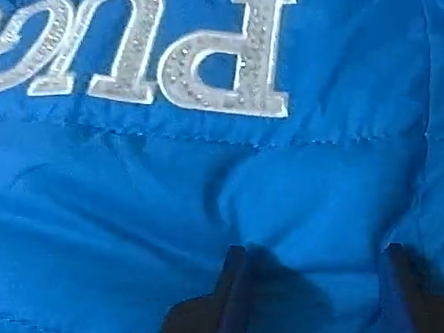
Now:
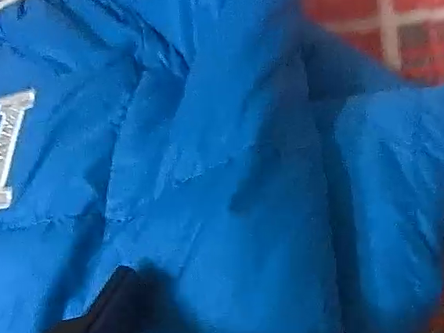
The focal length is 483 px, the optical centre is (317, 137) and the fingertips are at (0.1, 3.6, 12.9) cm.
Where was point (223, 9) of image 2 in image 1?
out of view
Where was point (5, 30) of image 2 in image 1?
out of view
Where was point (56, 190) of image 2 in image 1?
[371, 100]
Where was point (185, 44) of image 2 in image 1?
out of view
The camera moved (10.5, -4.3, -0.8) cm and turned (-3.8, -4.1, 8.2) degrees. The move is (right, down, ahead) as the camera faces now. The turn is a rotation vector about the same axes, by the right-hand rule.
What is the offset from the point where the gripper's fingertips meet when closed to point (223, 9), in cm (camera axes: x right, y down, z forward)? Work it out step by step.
In image 1: out of view, so can't triangulate
Estimated depth ≈ 15.4 cm
Right of the camera ≈ -3.1 cm
Down from the camera ≈ -4.2 cm
From the fingertips = (right, down, depth) − fingertips = (-3.1, -4.2, 15.4) − (0.1, 3.6, 12.9) = (-3.2, -7.8, 2.5) cm
Between the fingers? no
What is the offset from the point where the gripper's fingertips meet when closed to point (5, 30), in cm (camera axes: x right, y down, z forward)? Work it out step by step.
In image 1: out of view, so can't triangulate
Estimated depth ≈ 19.7 cm
Right of the camera ≈ -15.3 cm
Down from the camera ≈ -5.3 cm
From the fingertips = (right, down, depth) − fingertips = (-15.3, -5.3, 19.7) − (0.1, 3.6, 12.9) = (-15.4, -8.9, 6.8) cm
Between the fingers? no
